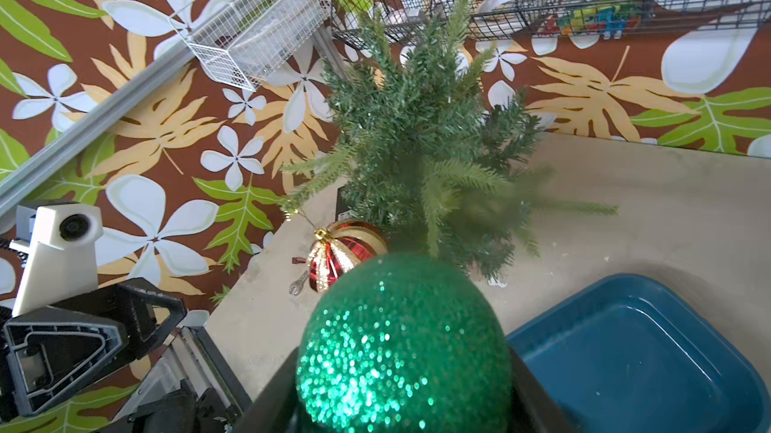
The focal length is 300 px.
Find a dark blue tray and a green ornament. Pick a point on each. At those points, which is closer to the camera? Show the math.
Dark blue tray: pixel (655, 388), depth ≈ 34.9 cm
Green ornament: pixel (404, 362), depth ≈ 6.3 cm
Comparison: 6.3 < 34.9
Answer: green ornament
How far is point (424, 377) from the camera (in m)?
0.06
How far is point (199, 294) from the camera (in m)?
0.74
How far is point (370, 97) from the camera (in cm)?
30.8
